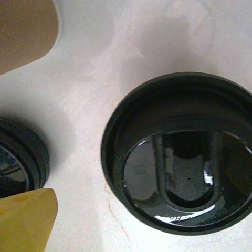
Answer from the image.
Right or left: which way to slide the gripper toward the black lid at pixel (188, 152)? right
